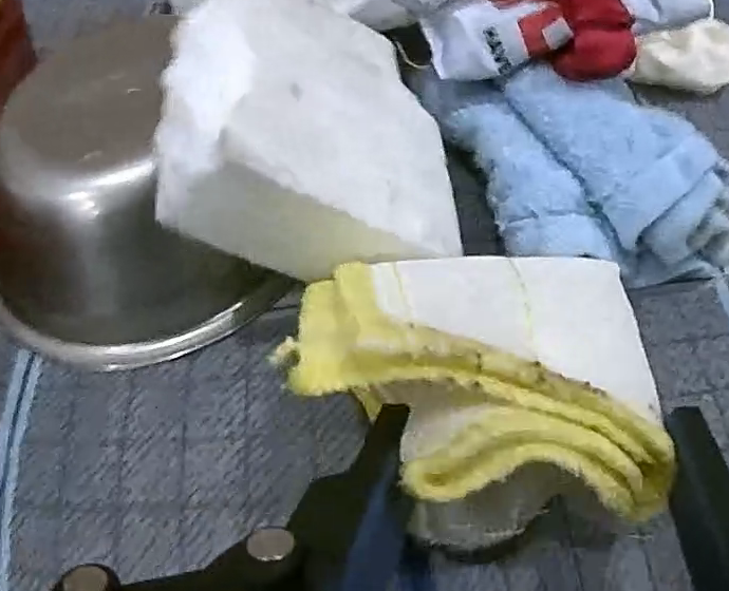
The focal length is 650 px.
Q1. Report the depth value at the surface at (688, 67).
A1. Approx. 21.5cm

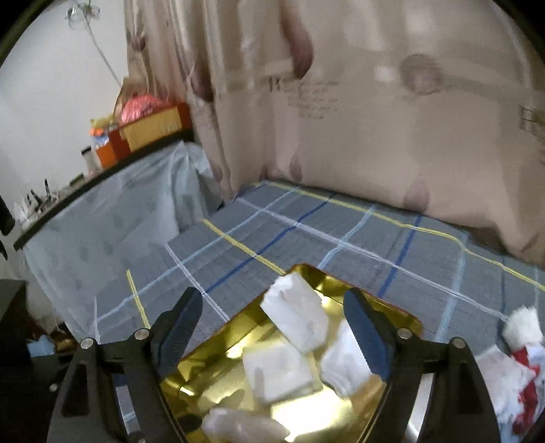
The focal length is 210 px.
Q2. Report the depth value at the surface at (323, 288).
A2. Approx. 25.7cm

